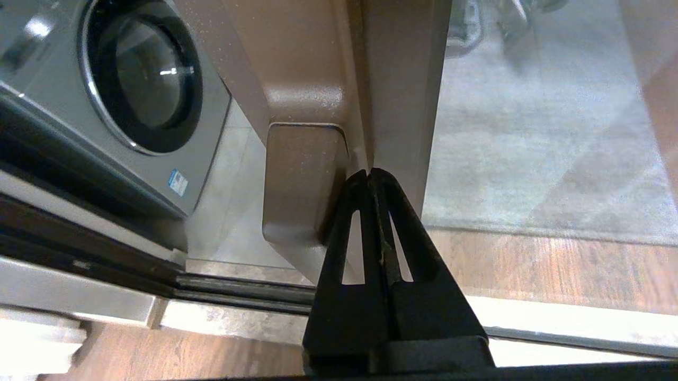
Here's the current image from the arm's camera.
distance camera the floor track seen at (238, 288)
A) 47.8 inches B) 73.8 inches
A

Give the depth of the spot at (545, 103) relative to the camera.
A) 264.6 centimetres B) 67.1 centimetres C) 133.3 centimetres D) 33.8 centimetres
C

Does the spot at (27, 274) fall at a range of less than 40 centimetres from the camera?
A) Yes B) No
B

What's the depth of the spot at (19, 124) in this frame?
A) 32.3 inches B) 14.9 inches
A

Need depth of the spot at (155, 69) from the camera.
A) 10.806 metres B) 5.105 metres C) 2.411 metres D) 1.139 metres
D

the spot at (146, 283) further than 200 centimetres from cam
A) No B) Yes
A

